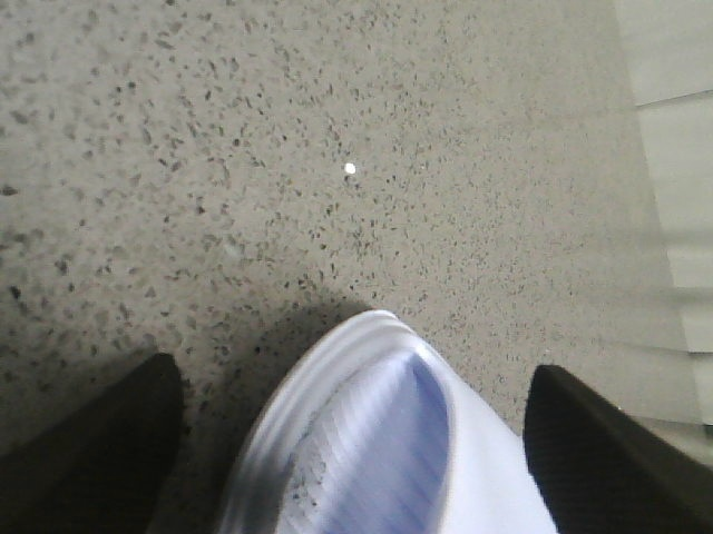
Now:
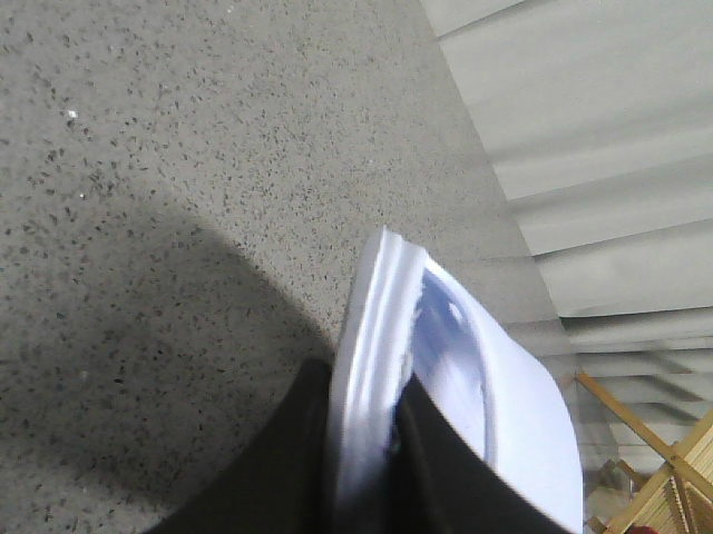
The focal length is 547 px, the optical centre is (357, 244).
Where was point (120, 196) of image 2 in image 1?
[371, 257]
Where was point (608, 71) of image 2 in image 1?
out of view
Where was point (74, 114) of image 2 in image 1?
[349, 171]
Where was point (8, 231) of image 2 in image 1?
[286, 286]
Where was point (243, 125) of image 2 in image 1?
[471, 190]
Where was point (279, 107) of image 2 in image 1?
[501, 173]
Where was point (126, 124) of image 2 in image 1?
[385, 183]
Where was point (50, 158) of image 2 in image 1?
[326, 214]
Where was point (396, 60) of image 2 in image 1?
[600, 129]
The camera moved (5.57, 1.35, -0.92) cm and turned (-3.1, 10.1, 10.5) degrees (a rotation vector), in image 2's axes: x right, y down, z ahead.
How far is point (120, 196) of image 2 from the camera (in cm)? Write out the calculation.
In image 1: (371, 257)
Lens distortion: small
With the camera's turn undone = (371, 257) rotated by (3.1, -10.1, -10.5) degrees = (274, 234)
Parallax in x = 274 - 120 = 154 px
Pixels from centre = 274 - 357 = -83 px
Depth = (focal length · move right - pixels from centre · move ahead) / parallax = (547 · 5.57 - (-83) · (-0.92)) / 154 = (3046.79 - 76.36) / 154 = 2970.43 / 154 = 19.3 cm
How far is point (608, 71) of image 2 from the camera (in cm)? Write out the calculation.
In image 1: out of view, so can't triangulate
Depth by eye ≈ 57.9 cm
